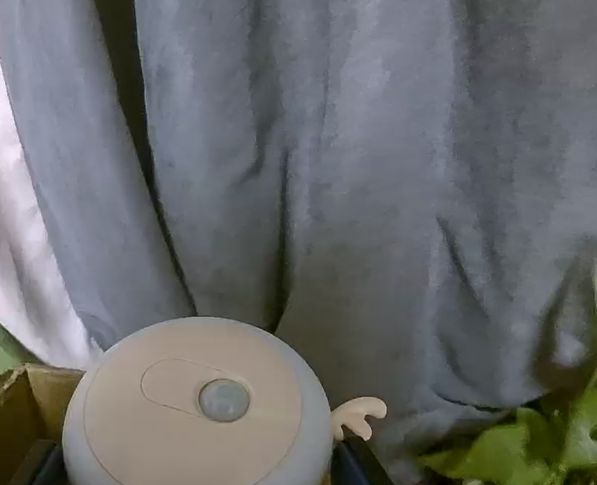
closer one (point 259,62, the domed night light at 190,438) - The domed night light at 190,438
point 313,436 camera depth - 9.4cm
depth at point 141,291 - 30.0cm
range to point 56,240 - 37.9cm
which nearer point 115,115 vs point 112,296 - Point 115,115
